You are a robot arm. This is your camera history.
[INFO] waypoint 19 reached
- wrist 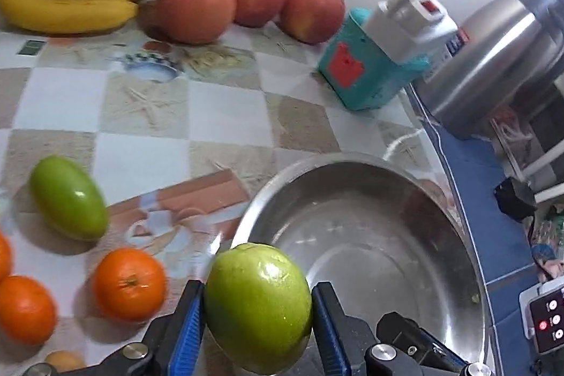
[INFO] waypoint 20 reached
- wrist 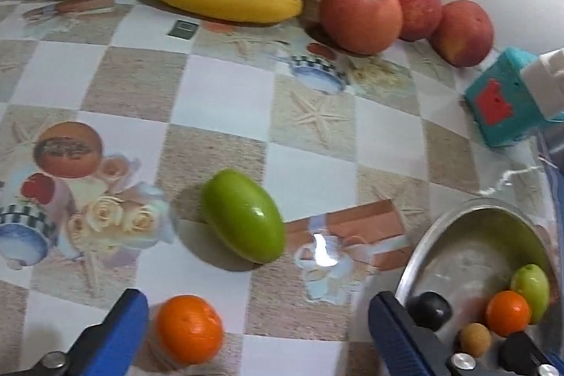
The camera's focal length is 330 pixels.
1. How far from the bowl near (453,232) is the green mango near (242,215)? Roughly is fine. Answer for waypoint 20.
roughly 15 centimetres
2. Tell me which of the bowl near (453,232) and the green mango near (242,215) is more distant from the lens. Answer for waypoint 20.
the bowl
